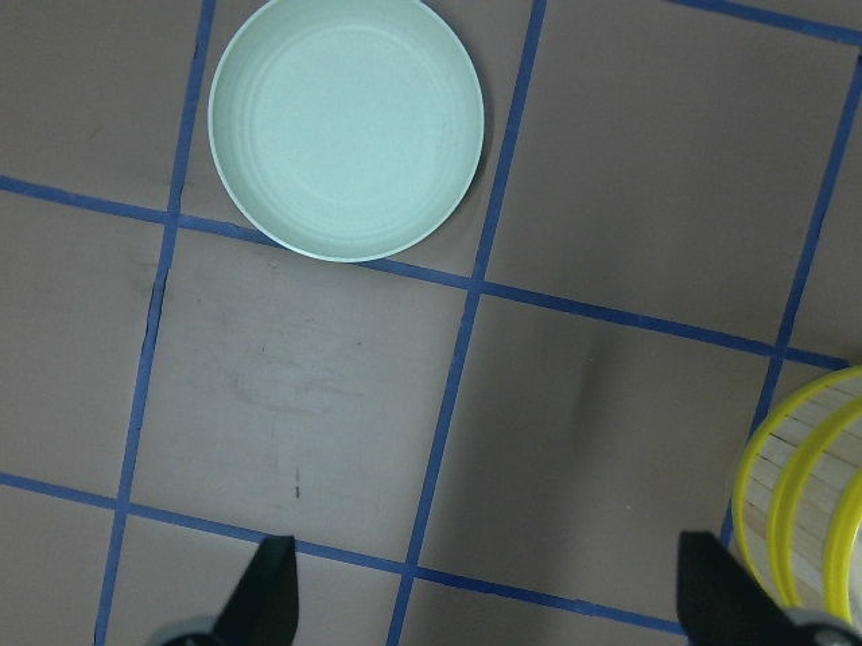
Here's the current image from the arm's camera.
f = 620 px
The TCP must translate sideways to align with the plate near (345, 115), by 3.2 inches to the left.
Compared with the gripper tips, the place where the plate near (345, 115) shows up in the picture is higher.
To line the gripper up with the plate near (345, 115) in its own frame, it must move 7.2 inches up.
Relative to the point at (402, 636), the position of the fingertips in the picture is higher.
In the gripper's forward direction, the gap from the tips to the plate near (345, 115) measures 13.1 inches.
